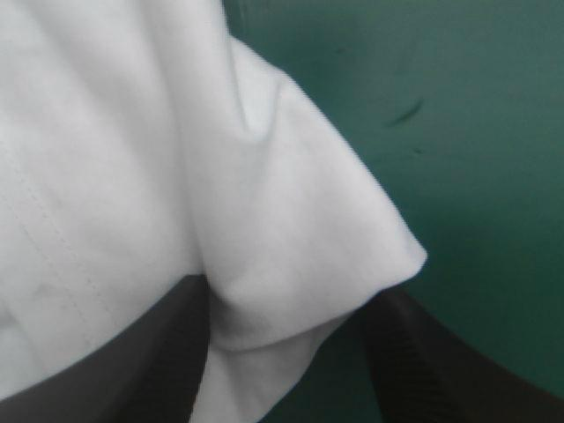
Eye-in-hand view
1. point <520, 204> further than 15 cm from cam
Nope
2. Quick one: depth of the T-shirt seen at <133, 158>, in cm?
~10.7 cm
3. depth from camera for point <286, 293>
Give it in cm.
~10.8 cm
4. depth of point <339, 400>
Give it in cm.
~13.0 cm
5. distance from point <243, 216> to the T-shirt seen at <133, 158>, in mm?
~31 mm
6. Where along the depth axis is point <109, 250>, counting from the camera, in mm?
~111 mm
